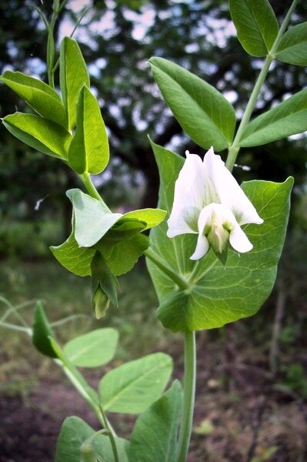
(1) Please tell me the depth of the leaf pair at (209, 273) as seen from the camera.
Options: 0.560m | 0.267m
Solution: 0.267m
(2) Please tell me the depth of the white pea flower as seen from the camera.
Options: 0.135m | 0.226m
Solution: 0.226m
(3) Please tell me the depth of pixel (210, 279) as seen from the camera.
Options: 0.405m | 0.613m | 0.267m
Solution: 0.267m
(4) Please tell me the depth of pixel (35, 102) as seen from the camera.
Options: 0.143m | 0.241m
Solution: 0.241m
(5) Please tell me the depth of pixel (203, 192) as seen from the camera.
Options: 0.231m | 0.132m | 0.076m
Solution: 0.231m
(6) Please tell me the depth of pixel (85, 116) as seen from the camera.
Options: 0.239m | 0.114m
Solution: 0.239m
(7) The white pea flower at (211, 205) is how far from the leaf pair at (209, 273)?
Options: 0.047m | 0.082m
Solution: 0.047m
(8) how far pixel (210, 279) from pixel (203, 192)
Options: 0.023m | 0.033m | 0.047m
Solution: 0.047m
